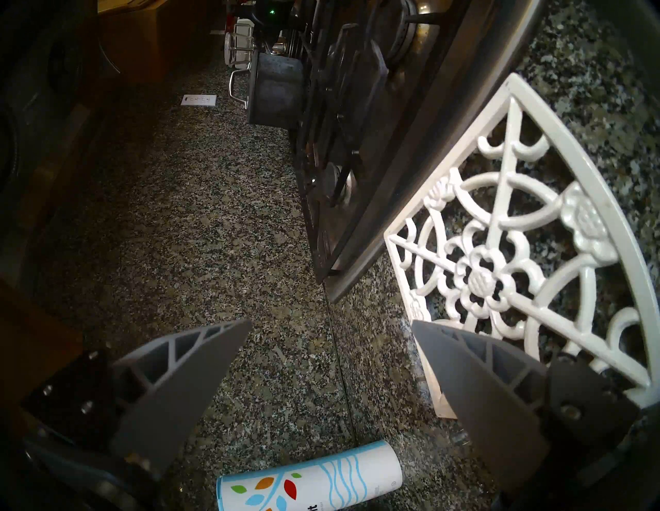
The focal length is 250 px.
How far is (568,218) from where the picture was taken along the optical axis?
9.4cm

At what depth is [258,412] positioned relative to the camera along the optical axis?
383 millimetres

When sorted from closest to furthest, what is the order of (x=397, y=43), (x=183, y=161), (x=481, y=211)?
(x=481, y=211) < (x=397, y=43) < (x=183, y=161)

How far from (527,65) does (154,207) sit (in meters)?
0.653

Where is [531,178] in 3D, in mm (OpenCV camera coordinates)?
(102, -39, 112)

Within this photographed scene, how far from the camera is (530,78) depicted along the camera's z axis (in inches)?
4.43

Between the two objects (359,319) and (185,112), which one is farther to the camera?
(185,112)

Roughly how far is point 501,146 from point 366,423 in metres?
0.386

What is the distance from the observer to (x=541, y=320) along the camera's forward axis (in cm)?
10.9

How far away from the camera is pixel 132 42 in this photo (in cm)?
62.1

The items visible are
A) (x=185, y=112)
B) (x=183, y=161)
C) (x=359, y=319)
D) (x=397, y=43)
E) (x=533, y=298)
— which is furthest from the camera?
(x=185, y=112)

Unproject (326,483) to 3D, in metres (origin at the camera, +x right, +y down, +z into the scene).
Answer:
(-0.004, 0.252, 0.243)

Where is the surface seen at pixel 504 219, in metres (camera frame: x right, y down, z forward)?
(0.096, -0.020, 0.128)

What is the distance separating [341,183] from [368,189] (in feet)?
0.294

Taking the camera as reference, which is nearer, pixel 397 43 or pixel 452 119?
pixel 452 119

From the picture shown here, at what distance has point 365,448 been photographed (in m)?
0.290

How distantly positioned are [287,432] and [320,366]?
12.2cm

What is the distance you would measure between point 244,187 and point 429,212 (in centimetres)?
53.6

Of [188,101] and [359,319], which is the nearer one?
[359,319]

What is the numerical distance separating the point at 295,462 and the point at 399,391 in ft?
0.768

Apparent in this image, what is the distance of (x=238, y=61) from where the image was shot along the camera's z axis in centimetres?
68.8

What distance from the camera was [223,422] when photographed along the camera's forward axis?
0.363 metres

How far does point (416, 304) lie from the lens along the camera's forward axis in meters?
0.209
